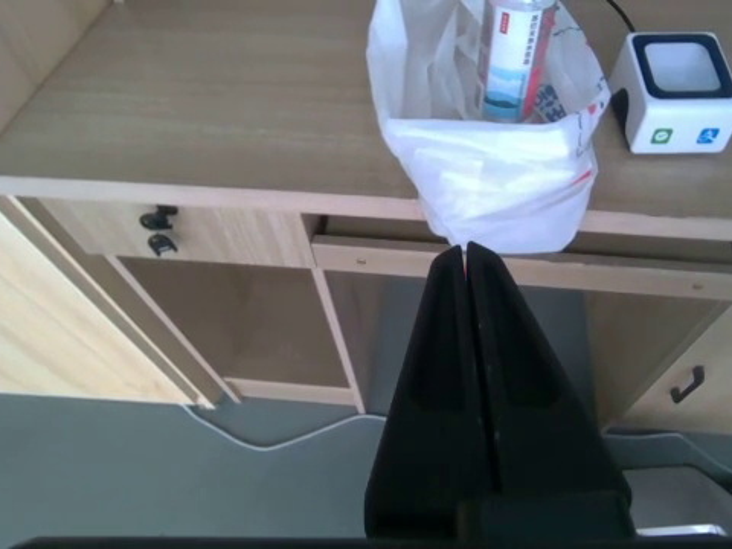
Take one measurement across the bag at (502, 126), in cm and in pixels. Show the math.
Physical size: about 16.1 cm
Edge pixels: (380, 126), (593, 126)
Size in pixels = 593 - 380 = 213 px
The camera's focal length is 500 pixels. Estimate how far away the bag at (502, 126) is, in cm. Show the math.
Depth = focal length * physical size / size in pixels = 500 * 16.1 / 213 = 37.8 cm
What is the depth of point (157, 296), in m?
0.701
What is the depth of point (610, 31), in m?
0.589
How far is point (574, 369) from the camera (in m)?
1.083
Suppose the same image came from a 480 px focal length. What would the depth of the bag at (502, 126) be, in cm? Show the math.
Depth = focal length * physical size / size in pixels = 480 * 16.1 / 213 = 36.3 cm
